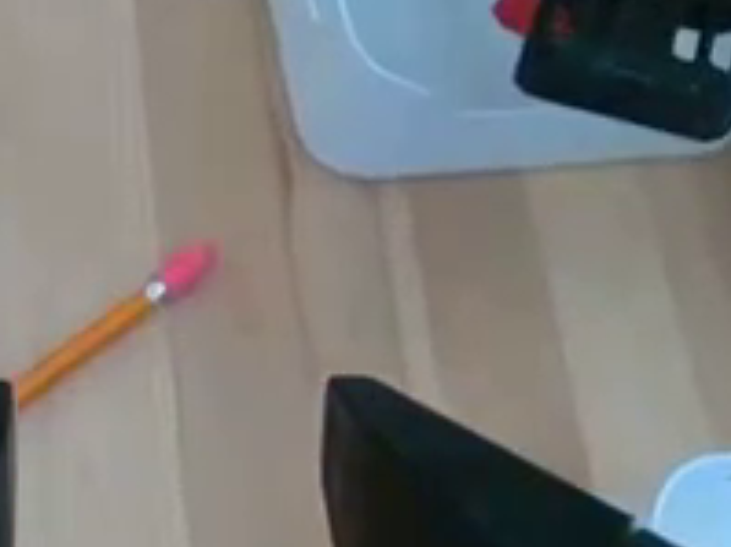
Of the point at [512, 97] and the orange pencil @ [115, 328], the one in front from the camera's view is the orange pencil @ [115, 328].
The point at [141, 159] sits 427 millimetres from the camera.
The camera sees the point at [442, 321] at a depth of 442 millimetres.
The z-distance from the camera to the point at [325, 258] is 436 millimetres.
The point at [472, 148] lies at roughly 438 millimetres from the camera.
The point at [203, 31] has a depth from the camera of 455 millimetres.
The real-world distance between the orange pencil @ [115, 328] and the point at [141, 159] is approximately 67 millimetres.
